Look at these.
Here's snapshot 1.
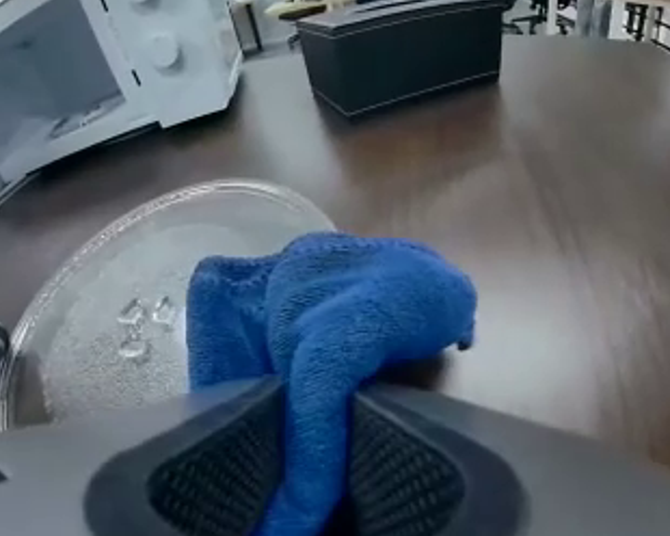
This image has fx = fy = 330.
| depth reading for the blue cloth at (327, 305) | 4.2 in. |
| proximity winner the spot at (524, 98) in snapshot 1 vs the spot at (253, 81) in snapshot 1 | The spot at (524, 98) in snapshot 1. |
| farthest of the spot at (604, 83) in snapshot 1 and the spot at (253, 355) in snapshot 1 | The spot at (604, 83) in snapshot 1. |
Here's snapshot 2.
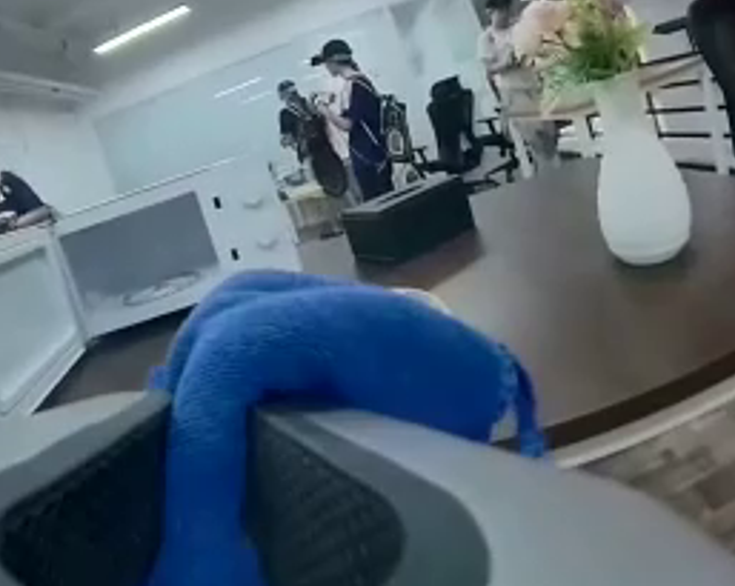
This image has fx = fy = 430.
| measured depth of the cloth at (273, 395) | 4.1 in. |
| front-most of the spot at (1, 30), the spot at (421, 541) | The spot at (421, 541). |
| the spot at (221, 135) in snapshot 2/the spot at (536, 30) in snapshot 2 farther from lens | The spot at (221, 135) in snapshot 2. |
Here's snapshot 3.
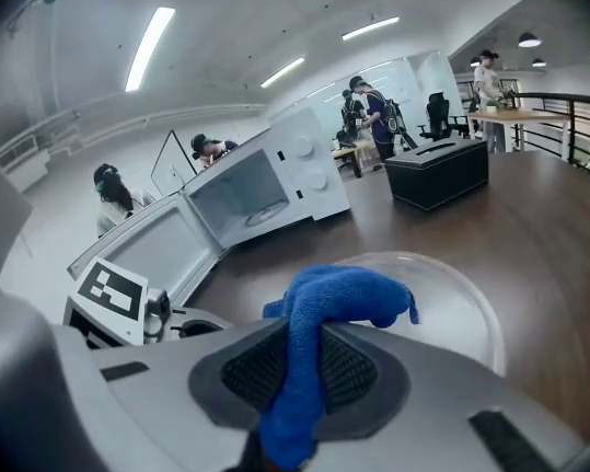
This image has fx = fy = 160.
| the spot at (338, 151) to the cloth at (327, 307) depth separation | 82.5 in. |
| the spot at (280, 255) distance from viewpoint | 15.0 in. |
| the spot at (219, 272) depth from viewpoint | 18.2 in. |
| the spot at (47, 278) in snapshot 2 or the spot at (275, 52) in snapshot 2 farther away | The spot at (275, 52) in snapshot 2. |
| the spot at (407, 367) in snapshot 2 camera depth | 4.7 in. |
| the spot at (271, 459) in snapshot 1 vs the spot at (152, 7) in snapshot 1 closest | The spot at (271, 459) in snapshot 1. |
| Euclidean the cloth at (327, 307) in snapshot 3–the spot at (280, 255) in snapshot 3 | 11.5 in. |
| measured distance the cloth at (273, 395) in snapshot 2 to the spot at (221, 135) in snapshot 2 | 216.1 in. |
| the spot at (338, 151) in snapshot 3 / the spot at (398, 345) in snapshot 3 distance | 100.3 in. |
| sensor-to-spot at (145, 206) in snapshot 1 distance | 10.1 in. |
